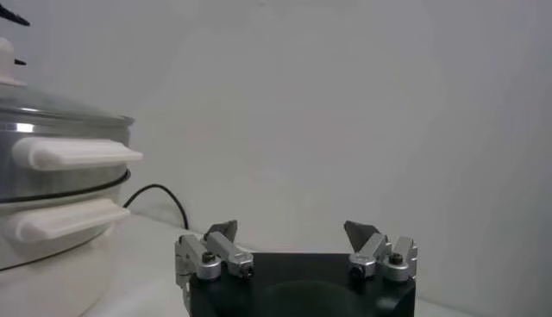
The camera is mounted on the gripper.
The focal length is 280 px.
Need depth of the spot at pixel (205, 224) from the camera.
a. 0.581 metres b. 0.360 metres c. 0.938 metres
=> a
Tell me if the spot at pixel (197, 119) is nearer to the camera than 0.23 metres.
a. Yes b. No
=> b
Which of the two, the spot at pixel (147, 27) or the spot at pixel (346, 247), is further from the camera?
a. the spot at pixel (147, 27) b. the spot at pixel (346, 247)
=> a
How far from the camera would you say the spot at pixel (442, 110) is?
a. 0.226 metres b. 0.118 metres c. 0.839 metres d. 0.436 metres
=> d
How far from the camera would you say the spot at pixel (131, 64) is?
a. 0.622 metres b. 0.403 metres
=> a
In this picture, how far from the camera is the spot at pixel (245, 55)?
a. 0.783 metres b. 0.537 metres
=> b
